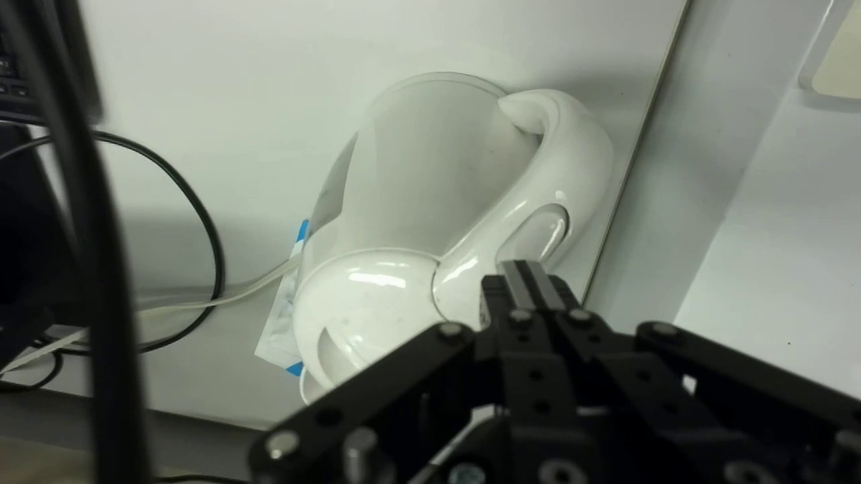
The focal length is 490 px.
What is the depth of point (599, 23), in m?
0.345
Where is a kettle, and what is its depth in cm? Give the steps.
Location: (465, 187)
Edges: (294, 329), (567, 95)
Apparent span = √((567 − 294)² + (329 − 95)²) = 360 px
Actual span ≈ 16.8 cm
Depth = focal length × actual span / apparent span = 490 × 16.8 / 360 = 22.9 cm
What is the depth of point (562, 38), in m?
0.353
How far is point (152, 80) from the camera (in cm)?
41.6
